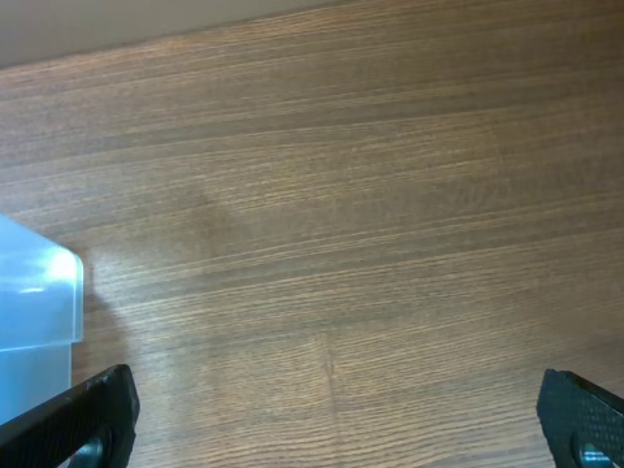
From where this photo was taken, how far away is point (222, 425)? Round it.
About 12 inches.

How far is point (308, 264) from where the picture was taken? Round it.
About 13 inches.

How much distance separates the camera from point (550, 430)? Round it.
About 3 inches.

Check: point (469, 320) nearer than 20 inches to camera?
Yes.

Depth check: which is nearer the camera, point (254, 252) or point (63, 107)?
Point (254, 252).

Depth to point (449, 347), please. Round it.
About 12 inches.

I'd like to know the distance between point (63, 107) and point (254, 252). Round it.
About 9 inches.

